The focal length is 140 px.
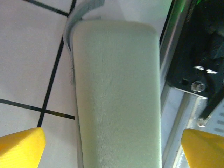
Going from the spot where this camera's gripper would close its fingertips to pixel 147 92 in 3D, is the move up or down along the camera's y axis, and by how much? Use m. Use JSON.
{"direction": "up", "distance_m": 0.028}

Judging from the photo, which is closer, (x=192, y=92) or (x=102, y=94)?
(x=102, y=94)

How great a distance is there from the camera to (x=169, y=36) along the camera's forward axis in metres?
0.16

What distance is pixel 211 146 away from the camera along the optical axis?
6.8 cm

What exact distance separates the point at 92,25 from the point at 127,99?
2.42 inches

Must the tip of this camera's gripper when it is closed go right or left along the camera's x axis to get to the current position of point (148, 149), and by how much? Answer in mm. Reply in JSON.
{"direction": "right", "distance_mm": 30}

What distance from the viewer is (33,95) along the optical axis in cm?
13.7

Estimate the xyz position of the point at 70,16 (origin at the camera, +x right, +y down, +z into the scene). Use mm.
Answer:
(-40, -67, 134)

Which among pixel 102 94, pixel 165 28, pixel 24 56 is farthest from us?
pixel 165 28

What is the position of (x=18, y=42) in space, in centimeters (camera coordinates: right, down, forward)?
(-8.6, -4.0, 12.8)

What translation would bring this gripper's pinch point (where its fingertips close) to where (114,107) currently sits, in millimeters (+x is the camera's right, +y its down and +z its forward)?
(1, -17, 12)

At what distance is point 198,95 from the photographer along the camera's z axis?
166 millimetres

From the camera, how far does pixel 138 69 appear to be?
0.11 meters

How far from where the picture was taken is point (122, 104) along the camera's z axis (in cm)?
10.7

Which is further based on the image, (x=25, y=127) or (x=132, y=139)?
(x=25, y=127)

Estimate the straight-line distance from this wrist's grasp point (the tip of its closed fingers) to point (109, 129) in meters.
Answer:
0.01

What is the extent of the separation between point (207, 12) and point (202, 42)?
3.0 centimetres

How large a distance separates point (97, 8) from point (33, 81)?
0.10 metres

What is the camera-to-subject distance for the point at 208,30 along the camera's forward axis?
148mm

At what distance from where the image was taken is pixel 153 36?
0.11 meters

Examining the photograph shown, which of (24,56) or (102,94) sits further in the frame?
(24,56)

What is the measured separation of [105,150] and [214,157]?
0.07 metres

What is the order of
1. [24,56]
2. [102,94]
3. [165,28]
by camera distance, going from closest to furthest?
1. [102,94]
2. [24,56]
3. [165,28]

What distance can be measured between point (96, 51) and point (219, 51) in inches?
5.43

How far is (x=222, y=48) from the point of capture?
14.9 centimetres

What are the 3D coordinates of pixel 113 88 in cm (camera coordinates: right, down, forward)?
(0.2, 0.3, 10.5)
